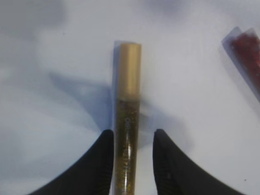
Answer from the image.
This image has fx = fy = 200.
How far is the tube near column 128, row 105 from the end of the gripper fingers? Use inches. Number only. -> 1.0
